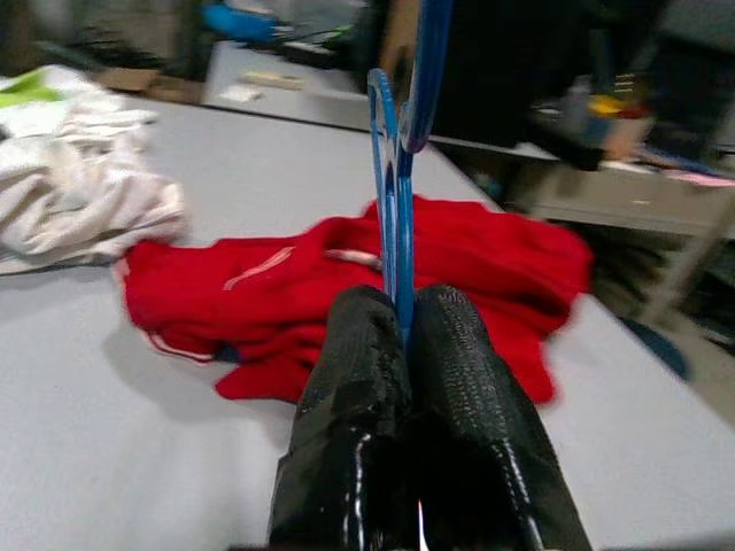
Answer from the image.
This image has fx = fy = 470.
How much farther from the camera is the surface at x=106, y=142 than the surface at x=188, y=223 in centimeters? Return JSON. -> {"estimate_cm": 8.4}
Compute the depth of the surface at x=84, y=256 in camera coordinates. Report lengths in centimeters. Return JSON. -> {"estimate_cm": 31.0}
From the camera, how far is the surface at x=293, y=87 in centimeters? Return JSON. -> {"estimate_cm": 99.1}
